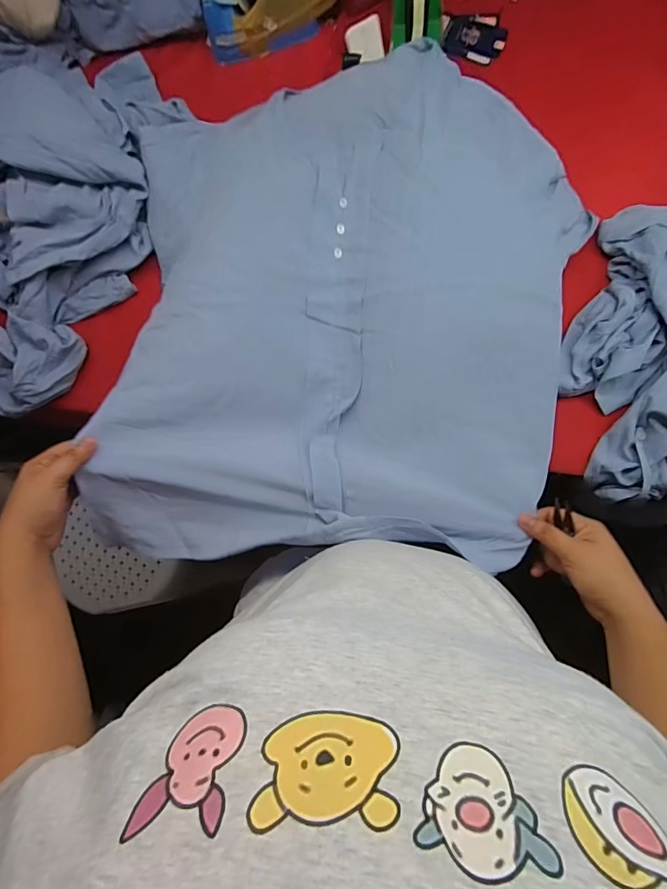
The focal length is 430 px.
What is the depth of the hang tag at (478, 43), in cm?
61.3
